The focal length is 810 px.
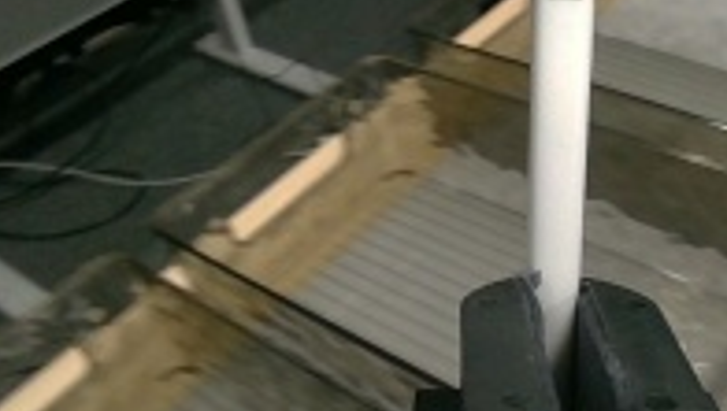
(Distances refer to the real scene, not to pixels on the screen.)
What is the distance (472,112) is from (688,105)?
14.8 cm

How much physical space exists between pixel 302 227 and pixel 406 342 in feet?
0.301

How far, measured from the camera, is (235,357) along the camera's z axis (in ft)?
1.094

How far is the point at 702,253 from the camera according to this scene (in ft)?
1.220

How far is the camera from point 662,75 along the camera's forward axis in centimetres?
50.2

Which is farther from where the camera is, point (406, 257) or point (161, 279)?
point (406, 257)

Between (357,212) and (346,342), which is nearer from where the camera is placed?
(346,342)

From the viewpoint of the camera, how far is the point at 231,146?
1.755 m

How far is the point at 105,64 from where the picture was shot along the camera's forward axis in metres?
2.098

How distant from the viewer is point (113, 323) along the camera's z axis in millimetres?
362

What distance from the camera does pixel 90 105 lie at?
197.1 cm

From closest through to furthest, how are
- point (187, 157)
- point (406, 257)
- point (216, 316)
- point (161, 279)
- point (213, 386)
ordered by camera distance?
point (216, 316), point (161, 279), point (213, 386), point (406, 257), point (187, 157)

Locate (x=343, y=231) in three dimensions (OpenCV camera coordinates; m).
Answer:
(-0.010, 0.015, 0.445)

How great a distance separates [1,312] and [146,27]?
36.66 inches

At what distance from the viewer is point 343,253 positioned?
435 mm

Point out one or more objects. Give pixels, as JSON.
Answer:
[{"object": "chopstick", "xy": [561, 90]}]

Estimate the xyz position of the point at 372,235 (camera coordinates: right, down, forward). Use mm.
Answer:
(6, 17, 441)

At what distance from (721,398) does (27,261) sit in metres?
1.501
